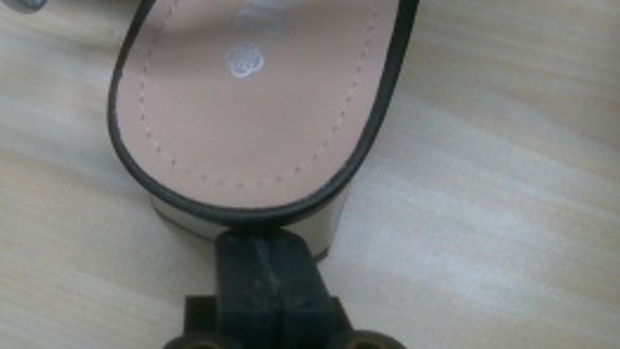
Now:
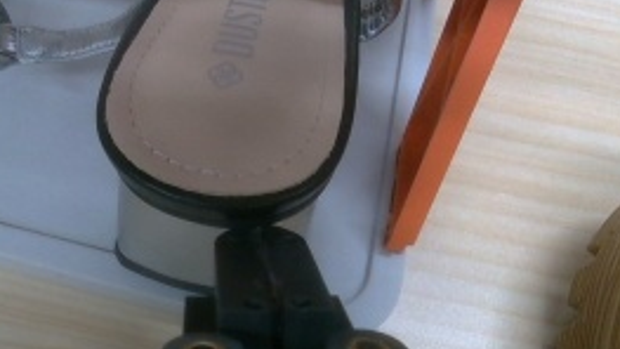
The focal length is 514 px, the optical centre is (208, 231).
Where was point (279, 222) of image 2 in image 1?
on the gripper
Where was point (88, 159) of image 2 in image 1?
out of view
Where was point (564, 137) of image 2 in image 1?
out of view
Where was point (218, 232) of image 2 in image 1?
on the gripper
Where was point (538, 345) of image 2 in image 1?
out of view
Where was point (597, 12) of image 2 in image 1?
out of view
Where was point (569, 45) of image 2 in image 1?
out of view
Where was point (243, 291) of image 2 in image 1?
on the gripper
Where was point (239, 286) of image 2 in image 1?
on the gripper
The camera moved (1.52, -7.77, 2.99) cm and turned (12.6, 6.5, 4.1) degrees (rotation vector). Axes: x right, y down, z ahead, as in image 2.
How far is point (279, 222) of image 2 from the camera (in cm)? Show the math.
Same point in image 1: it moves with the camera, so can't triangulate
Estimated depth ≈ 9.4 cm
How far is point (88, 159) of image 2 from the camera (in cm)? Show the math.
Same point in image 1: out of view, so can't triangulate
Estimated depth ≈ 15.7 cm
